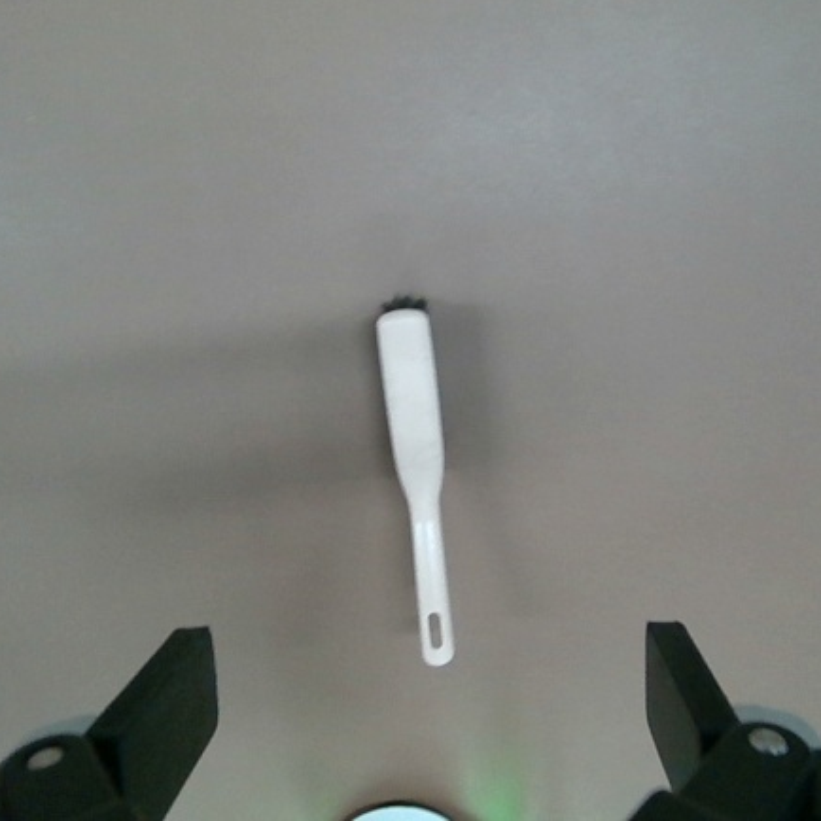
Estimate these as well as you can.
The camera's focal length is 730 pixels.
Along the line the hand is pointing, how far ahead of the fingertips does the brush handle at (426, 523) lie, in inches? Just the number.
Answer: 15.8
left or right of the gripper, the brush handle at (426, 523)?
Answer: left
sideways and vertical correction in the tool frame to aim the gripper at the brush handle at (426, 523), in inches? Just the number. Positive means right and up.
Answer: [-1.1, -4.2]
